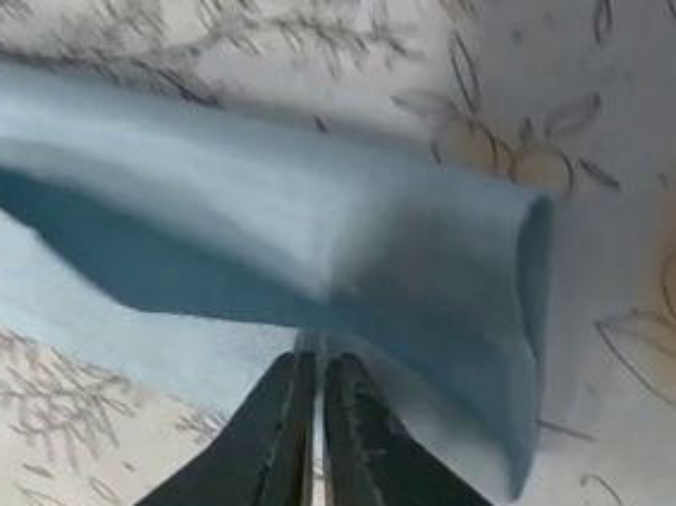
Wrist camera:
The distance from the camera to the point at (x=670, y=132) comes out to 12.0 cm.
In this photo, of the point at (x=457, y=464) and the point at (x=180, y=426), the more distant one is the point at (x=180, y=426).
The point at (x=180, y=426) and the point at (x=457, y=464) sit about 5.7 cm from each other.
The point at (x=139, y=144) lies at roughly 15.7 cm from the camera.
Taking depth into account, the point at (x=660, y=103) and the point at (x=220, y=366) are 8.5 cm apart.
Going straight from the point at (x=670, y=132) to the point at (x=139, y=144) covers 7.8 cm.
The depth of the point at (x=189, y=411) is 18.5 cm.
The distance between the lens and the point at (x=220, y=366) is 17.2 cm.
